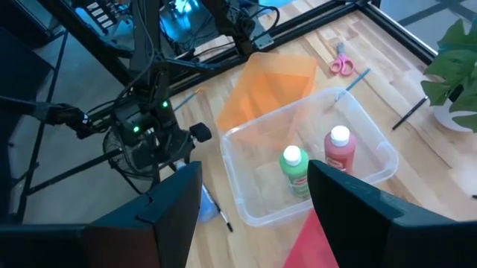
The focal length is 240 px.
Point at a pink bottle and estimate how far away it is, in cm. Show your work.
Pixel: (340, 140)
Edges: (325, 146), (354, 151)
Apparent size = sqrt((354 - 325)^2 + (151 - 146)^2) = 29 px
True size: about 4.6 cm
Depth = focal length * true size / apparent size = 240 * 4.6 / 29 = 38.1 cm
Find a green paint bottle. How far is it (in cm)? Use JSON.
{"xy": [294, 158], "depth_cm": 38.6}
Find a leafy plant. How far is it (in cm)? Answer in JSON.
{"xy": [452, 65], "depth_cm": 36.9}
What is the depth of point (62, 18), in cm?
53.5
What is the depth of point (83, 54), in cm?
306.1
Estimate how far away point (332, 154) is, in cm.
40.5
